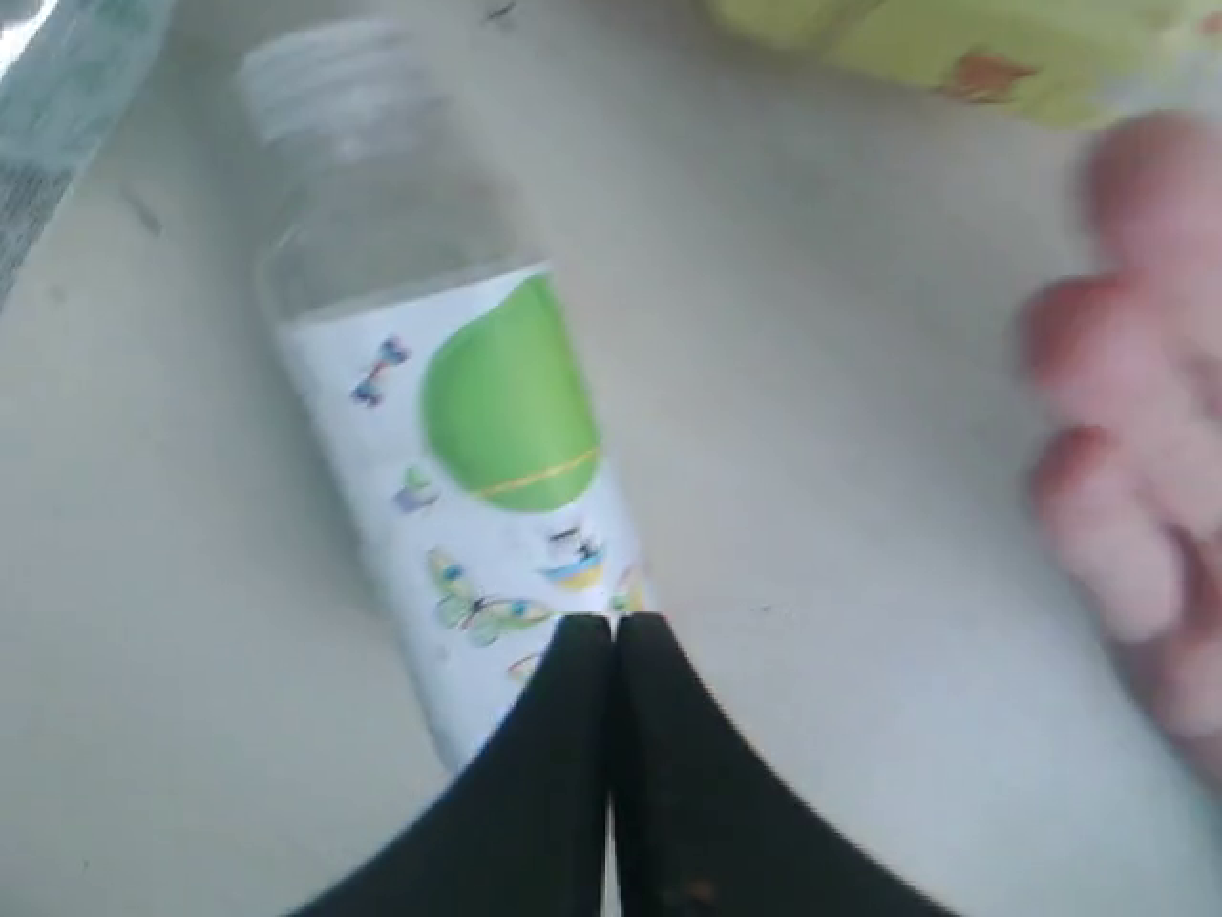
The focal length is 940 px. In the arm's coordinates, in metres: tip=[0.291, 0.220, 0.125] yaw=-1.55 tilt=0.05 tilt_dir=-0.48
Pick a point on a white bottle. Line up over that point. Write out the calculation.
White bottle: pixel (405, 285)
Where the gripper would land: (601, 454)
Offset right in the image ≈ -0.040 m
Offset up in the image ≈ 0.036 m
Image right, in the arm's axes = (cos(yaw), sin(yaw)) = (cos(-1.55), sin(-1.55)) = (0.021, -1.000)
Image up, in the arm's axes = (-sin(yaw), cos(yaw)) = (1.000, 0.021)
Move = offset right × image right + offset up × image up = -0.040 × (0.021, -1.000) + 0.036 × (1.000, 0.021) = (0.035, 0.041) m
Goal = tip + move = (0.291, 0.220) + (0.035, 0.041) = (0.326, 0.261) m
Distance to move = √(0.035² + 0.041²) = 0.054 m
Lined up before moving (within 0.02 m)? 0.054 ≥ 0.02, so no
